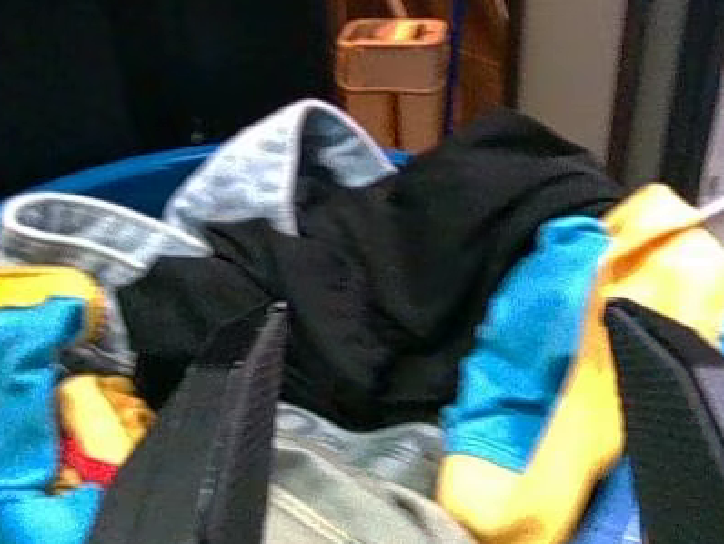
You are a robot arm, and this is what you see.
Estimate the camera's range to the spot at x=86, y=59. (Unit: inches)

15.0 inches

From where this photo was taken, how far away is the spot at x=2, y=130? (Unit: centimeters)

37.5 centimeters

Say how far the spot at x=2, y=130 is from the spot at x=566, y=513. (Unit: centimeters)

32.6 centimeters

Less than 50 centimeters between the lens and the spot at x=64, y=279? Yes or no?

yes

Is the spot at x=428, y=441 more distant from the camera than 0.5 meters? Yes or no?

no

